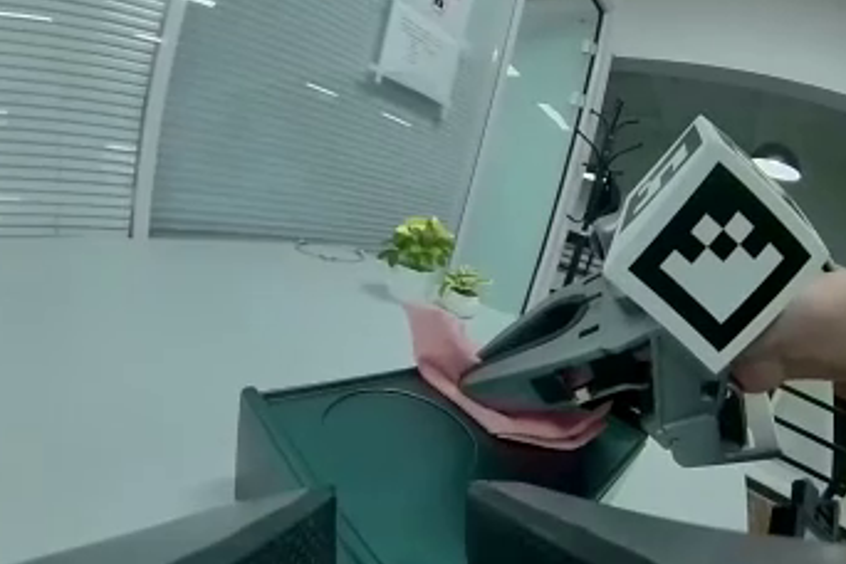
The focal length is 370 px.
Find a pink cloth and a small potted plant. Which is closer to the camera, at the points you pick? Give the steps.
Pink cloth: pixel (444, 350), depth ≈ 24.1 cm
Small potted plant: pixel (416, 253), depth ≈ 61.6 cm
Comparison: 24.1 < 61.6
Answer: pink cloth
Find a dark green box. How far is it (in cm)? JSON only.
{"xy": [401, 456], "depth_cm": 17.2}
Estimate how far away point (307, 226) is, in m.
0.98
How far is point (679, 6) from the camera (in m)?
1.50
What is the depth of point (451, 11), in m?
0.98
